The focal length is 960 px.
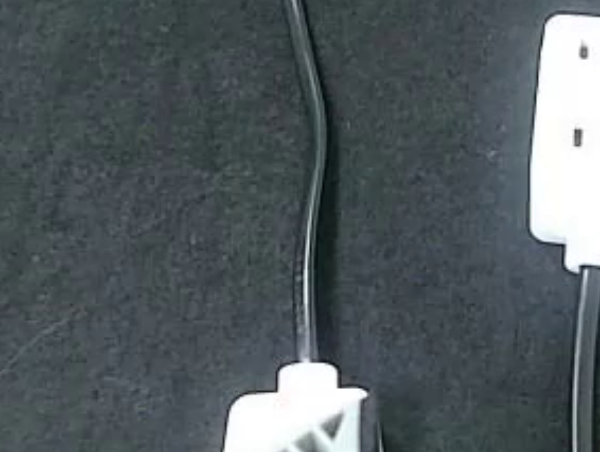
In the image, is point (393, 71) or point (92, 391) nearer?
point (92, 391)

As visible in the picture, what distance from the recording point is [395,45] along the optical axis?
230mm

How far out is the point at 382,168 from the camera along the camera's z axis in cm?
21.6

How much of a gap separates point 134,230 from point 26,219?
0.078 ft

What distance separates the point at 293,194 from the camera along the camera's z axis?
216mm

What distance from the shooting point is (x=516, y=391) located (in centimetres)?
19.2

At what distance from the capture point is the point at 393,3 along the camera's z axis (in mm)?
235

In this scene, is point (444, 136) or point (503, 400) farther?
point (444, 136)

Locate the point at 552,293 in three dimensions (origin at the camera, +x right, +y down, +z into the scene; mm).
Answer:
(53, 14, 200)

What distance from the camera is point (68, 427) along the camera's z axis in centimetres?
20.0

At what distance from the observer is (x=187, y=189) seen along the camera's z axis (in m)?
0.219

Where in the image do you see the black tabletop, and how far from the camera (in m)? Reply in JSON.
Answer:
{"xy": [20, 79], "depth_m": 0.237}

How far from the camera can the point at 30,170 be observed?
22.5cm

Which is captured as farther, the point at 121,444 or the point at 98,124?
the point at 98,124

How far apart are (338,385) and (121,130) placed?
78mm

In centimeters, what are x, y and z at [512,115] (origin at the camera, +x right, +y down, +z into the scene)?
(4.9, -2.5, 21.9)

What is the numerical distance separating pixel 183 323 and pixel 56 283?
2.9 centimetres

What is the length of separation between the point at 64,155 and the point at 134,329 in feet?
0.150
